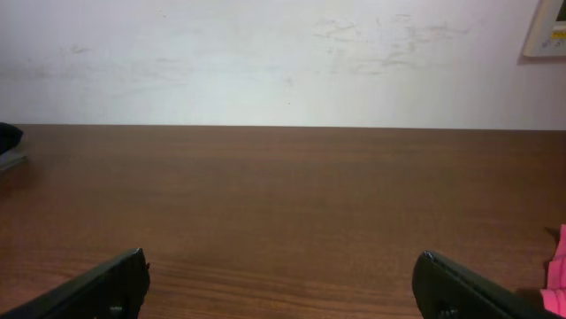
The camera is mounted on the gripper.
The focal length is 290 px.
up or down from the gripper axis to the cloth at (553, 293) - Down.
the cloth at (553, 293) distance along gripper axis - 10.4 cm.
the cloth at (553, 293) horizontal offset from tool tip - Right by 23.2 cm.
